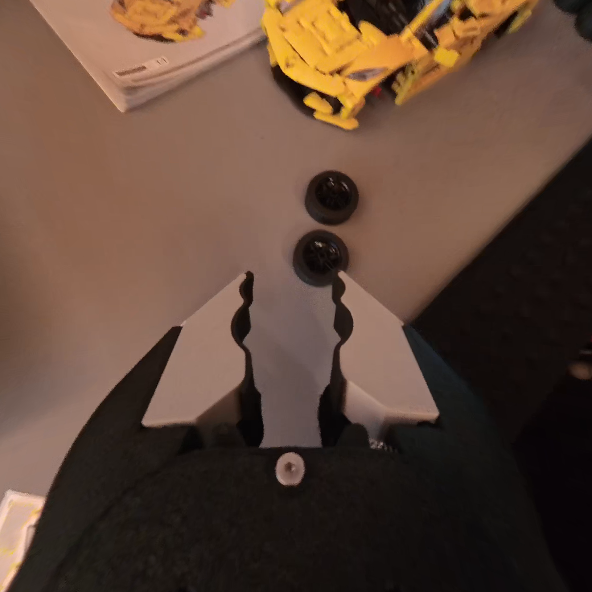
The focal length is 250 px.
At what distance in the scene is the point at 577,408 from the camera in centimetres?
19.4

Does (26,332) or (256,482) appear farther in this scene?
(26,332)

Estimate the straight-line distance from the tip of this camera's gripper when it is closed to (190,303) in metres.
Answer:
0.086

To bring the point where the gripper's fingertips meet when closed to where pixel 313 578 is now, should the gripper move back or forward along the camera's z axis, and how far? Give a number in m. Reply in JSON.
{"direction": "back", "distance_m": 0.115}

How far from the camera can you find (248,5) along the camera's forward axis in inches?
9.17

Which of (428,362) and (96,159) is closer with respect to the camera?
(428,362)

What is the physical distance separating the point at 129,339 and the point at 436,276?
24.3 centimetres

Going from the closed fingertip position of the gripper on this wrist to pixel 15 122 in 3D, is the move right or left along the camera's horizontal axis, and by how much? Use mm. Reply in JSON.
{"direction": "left", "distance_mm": 219}

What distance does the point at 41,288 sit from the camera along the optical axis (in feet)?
0.571

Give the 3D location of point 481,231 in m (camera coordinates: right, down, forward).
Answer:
(0.167, -0.058, 0.224)

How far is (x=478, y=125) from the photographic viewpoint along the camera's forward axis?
245mm

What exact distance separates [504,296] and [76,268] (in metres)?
0.319

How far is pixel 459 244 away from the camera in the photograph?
0.718ft

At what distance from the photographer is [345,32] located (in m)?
0.193

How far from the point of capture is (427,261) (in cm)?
21.2

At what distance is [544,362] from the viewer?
0.181 metres

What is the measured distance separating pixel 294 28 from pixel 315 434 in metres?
0.310

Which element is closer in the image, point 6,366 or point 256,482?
point 256,482

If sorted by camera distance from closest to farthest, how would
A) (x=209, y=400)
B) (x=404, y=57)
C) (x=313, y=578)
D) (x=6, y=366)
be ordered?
(x=313, y=578)
(x=209, y=400)
(x=6, y=366)
(x=404, y=57)

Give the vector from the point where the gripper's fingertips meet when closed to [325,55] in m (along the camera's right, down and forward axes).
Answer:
(0.023, -0.172, 0.039)

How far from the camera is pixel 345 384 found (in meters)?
0.072

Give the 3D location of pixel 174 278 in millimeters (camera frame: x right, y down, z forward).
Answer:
(-91, -13, 186)

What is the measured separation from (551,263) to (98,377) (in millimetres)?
349

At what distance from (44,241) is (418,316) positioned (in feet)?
0.943

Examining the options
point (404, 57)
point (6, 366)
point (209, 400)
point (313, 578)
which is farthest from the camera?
point (404, 57)

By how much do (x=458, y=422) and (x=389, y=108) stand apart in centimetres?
27.8

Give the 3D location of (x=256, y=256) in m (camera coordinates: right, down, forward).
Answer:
(-0.032, -0.031, 0.196)
